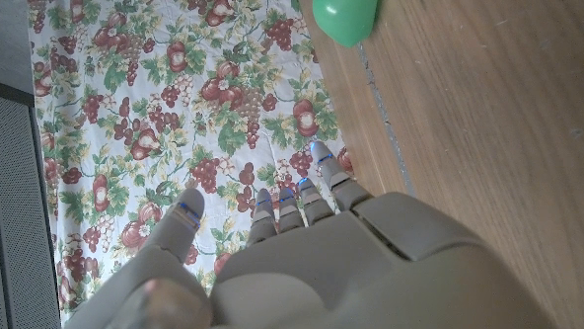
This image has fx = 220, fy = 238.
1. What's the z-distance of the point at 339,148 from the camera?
about 58 cm
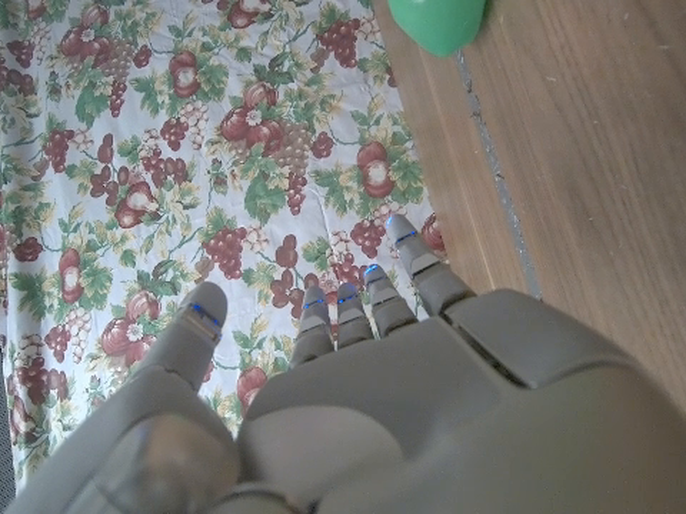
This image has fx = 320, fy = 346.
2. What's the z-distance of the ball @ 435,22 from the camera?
about 23 cm
